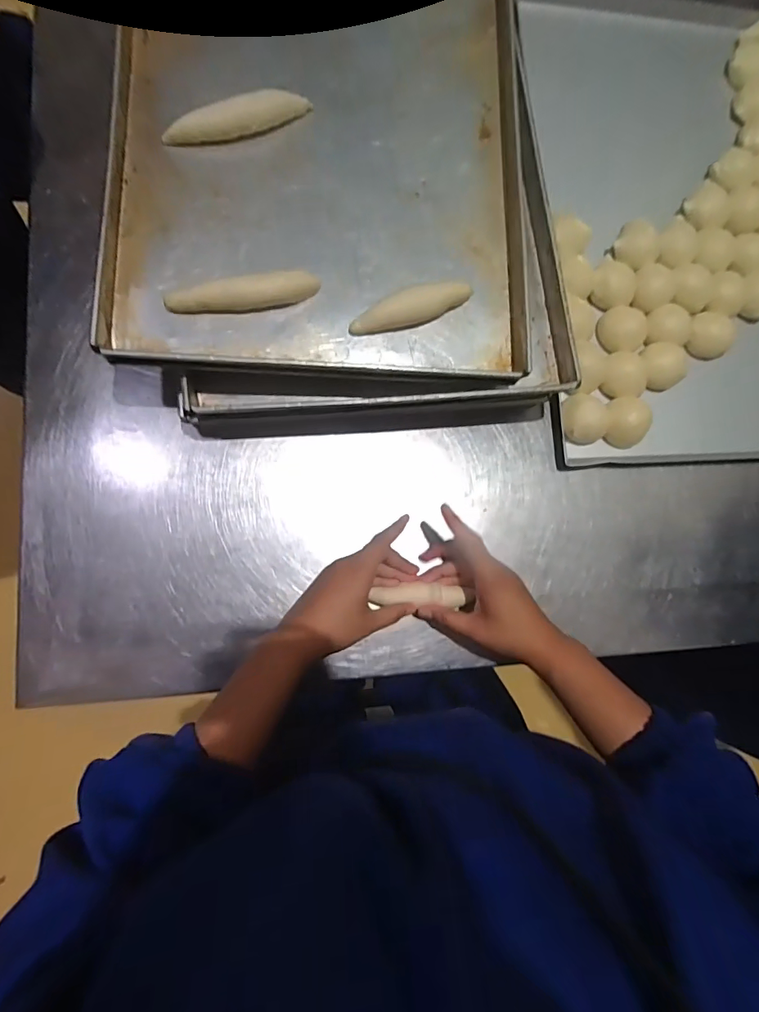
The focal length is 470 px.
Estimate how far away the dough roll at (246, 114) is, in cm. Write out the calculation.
Edges: (162, 140), (307, 99)
Real size ~ 14.5 cm
Apparent size = sqrt((307 - 162)**2 + (140 - 99)**2) = 151 px
Distance from the camera = focal length * real size / apparent size = 470 * 14.5 / 151 = 45.1 cm
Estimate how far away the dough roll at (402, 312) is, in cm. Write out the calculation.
Edges: (348, 330), (471, 288)
Real size ~ 12.5 cm
Apparent size = sqrt((471 - 348)**2 + (330 - 288)**2) = 130 px
Distance from the camera = focal length * real size / apparent size = 470 * 12.5 / 130 = 45.2 cm
